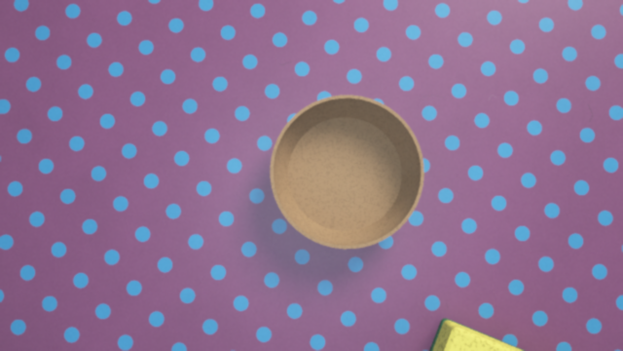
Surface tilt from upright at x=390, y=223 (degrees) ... 19 deg
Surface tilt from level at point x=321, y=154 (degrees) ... 0 deg
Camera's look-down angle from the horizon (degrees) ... 86 deg
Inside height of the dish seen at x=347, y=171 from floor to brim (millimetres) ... 22 mm
